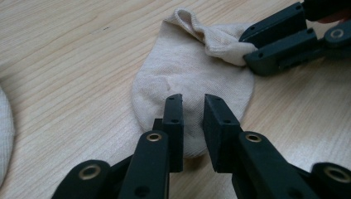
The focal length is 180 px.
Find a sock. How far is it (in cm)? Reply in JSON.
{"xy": [195, 78], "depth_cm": 11.3}
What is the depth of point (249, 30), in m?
0.14
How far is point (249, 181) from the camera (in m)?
0.06
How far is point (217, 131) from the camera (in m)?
0.07
